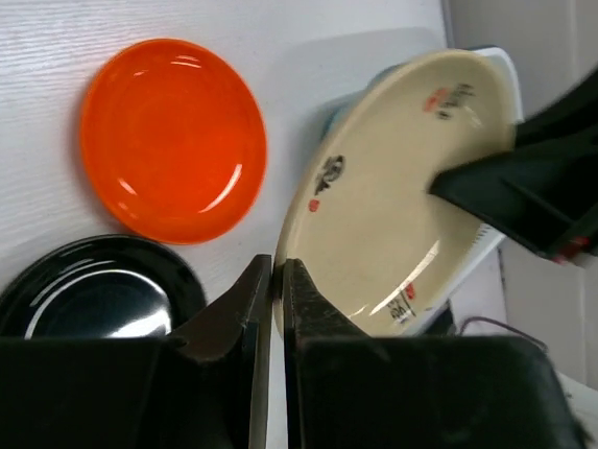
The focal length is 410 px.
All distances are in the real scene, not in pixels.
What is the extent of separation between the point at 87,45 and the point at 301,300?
0.847 ft

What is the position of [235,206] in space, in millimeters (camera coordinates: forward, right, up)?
(344, -54, 15)

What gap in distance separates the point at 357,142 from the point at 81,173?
0.198 metres

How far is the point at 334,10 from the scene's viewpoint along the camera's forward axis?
430 mm

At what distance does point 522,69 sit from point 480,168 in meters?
0.530

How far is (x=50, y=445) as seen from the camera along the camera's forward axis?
0.094ft

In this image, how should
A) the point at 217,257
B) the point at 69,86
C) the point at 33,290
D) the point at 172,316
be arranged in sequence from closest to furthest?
the point at 33,290, the point at 69,86, the point at 172,316, the point at 217,257

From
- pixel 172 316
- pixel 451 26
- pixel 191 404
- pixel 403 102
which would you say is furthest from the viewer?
pixel 451 26

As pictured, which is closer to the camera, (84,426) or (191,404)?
(84,426)

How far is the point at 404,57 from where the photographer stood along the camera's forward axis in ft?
1.726

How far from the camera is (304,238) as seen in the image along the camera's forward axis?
0.541 ft

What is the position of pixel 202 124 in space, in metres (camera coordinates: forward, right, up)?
(0.324, -0.077, 0.080)

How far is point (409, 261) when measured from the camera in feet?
0.730

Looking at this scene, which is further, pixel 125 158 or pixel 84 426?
pixel 125 158

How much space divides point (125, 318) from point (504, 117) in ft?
0.877

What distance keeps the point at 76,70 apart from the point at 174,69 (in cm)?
6.7

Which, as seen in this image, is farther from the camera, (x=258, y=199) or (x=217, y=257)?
(x=258, y=199)

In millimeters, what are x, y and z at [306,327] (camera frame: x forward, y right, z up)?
(84, 1, -21)

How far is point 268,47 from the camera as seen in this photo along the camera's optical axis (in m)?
0.372

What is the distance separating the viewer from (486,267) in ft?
2.441

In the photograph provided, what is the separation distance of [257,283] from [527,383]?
8.8cm

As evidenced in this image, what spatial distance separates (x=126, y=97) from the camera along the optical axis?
0.917ft

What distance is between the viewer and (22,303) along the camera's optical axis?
0.237m
